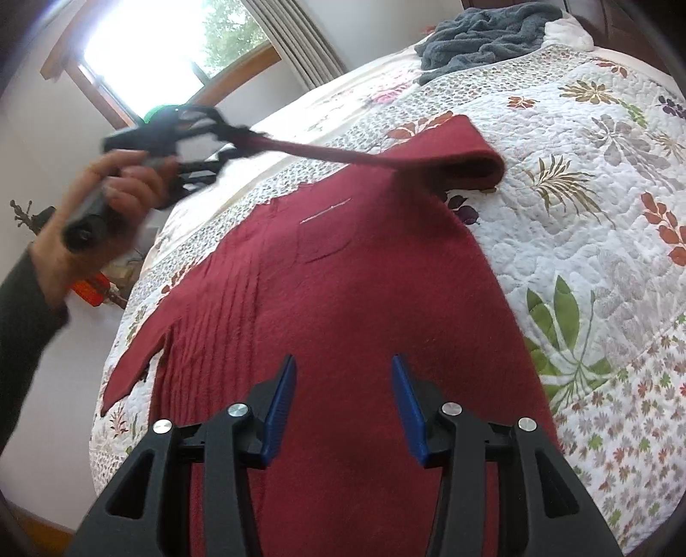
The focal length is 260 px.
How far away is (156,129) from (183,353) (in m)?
0.31

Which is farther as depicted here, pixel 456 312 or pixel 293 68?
pixel 293 68

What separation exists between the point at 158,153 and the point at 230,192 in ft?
1.71

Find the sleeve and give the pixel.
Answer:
(386, 158)

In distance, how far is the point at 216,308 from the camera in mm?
343

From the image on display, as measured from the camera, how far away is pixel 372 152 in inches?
15.71

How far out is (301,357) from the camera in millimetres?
227

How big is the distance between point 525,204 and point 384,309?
17.0 cm

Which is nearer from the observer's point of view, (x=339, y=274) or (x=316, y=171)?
(x=339, y=274)

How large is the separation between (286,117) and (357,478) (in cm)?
115.6

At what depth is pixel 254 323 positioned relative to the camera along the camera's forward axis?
0.938 ft

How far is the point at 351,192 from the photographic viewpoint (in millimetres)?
330

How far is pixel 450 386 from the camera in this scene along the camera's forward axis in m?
0.16

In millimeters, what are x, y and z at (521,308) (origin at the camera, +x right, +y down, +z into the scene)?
(129, 12, 160)

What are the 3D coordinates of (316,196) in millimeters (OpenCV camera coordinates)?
(-42, -146, 380)

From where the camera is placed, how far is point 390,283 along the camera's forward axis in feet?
0.74

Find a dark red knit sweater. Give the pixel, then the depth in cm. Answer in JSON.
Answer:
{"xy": [343, 300], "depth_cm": 24.0}

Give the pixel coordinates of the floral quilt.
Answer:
(578,214)

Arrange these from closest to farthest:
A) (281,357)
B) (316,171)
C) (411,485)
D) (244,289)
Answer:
1. (411,485)
2. (281,357)
3. (244,289)
4. (316,171)

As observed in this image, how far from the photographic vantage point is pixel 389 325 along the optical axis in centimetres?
20.4

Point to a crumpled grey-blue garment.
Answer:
(484, 38)
